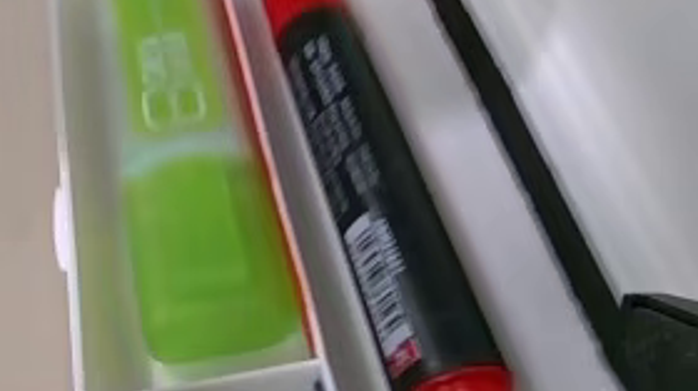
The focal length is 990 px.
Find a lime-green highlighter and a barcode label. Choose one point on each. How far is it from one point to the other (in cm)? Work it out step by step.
Lime-green highlighter: at (213, 282), depth ≈ 15.0 cm
Barcode label: at (367, 237), depth ≈ 15.2 cm
Offset across the image ≈ 2.5 cm
Depth offset = 15.2 − 15.0 = 0.2 cm
Total distance = √(offset across the image² + depth offset²) = √(2.5² + 0.2²) = 2.5 cm
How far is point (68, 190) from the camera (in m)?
0.162
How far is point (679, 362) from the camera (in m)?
0.092
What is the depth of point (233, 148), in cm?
16.6
